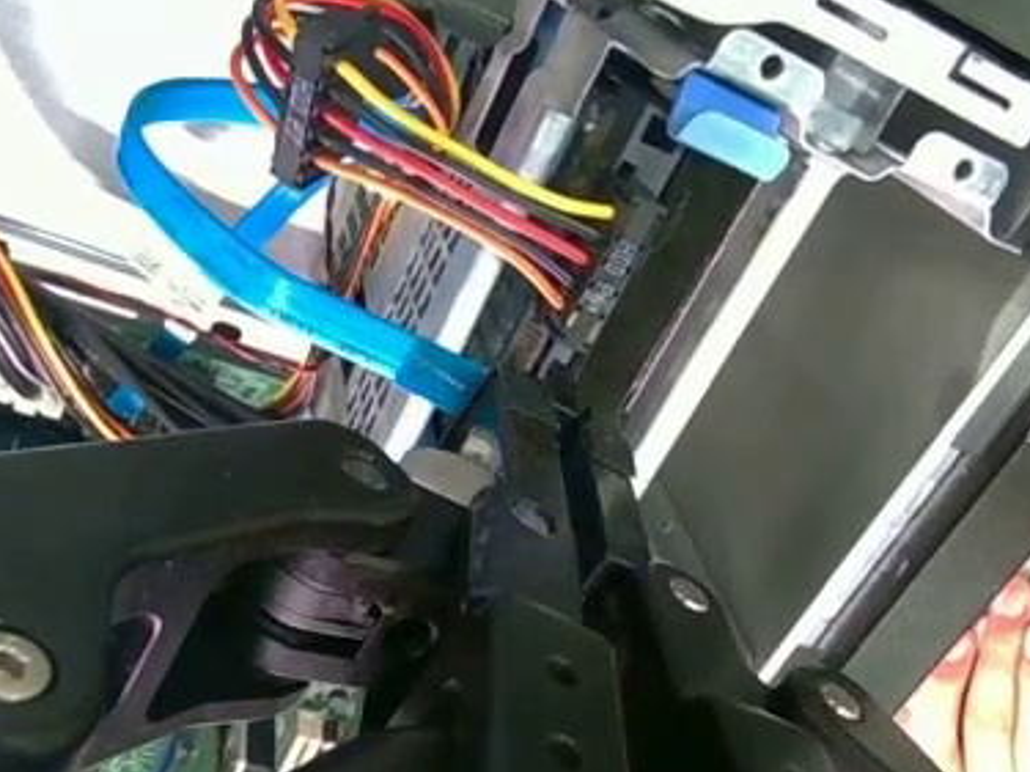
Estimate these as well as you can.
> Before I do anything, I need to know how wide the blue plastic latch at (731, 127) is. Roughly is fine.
Just about 1 cm.
